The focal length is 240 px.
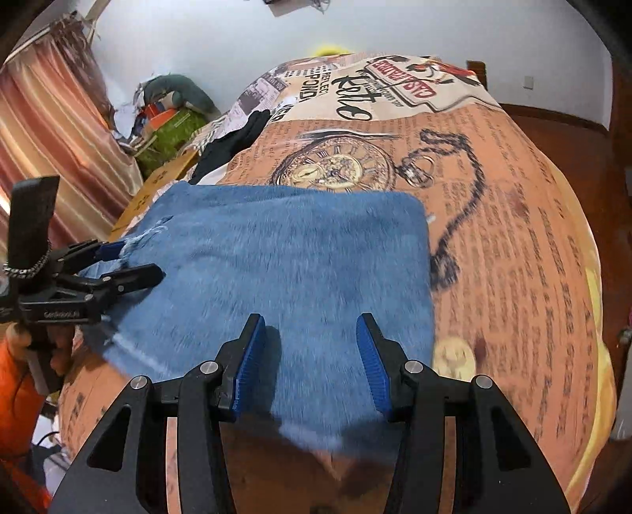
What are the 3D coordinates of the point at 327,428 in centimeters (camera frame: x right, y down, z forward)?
(0.8, 7.5, 9.2)

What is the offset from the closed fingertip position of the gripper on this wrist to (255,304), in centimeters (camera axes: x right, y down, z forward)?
(-3.2, -1.3, 0.6)

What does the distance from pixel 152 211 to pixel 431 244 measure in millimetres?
349

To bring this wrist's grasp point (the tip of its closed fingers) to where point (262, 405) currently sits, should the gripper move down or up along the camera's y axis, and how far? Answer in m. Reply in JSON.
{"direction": "down", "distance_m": 0.032}

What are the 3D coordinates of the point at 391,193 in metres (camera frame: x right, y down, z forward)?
(0.060, -0.051, 0.168)

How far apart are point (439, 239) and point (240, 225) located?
0.150 meters

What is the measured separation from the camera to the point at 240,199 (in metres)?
0.223

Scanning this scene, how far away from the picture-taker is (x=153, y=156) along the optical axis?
136.4 centimetres

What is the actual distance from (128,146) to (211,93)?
0.746 meters

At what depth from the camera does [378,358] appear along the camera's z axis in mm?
84

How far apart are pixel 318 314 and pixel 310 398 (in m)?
0.044

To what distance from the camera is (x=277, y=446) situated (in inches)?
3.59

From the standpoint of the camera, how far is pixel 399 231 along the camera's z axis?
0.496ft

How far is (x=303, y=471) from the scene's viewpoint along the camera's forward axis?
0.279ft

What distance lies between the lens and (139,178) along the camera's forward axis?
1.438 m

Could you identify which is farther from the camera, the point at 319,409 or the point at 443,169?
the point at 443,169

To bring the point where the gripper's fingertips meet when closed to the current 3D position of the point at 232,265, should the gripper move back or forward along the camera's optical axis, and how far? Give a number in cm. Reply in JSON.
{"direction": "forward", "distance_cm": 2.5}

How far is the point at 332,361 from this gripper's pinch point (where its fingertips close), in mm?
23

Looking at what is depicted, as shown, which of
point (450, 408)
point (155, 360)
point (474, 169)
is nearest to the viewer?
point (450, 408)

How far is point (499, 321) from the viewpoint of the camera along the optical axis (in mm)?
112

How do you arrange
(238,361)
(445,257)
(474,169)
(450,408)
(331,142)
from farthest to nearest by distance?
(331,142) > (474,169) > (445,257) > (238,361) > (450,408)

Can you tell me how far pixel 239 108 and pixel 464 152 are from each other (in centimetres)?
64.9

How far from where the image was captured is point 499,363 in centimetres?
9.9

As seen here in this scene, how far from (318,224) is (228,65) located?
172.0 centimetres

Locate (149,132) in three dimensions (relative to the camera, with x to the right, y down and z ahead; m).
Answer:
(-1.084, -0.872, 1.204)

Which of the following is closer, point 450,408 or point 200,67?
point 450,408

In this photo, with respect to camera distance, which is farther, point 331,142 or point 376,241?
point 331,142
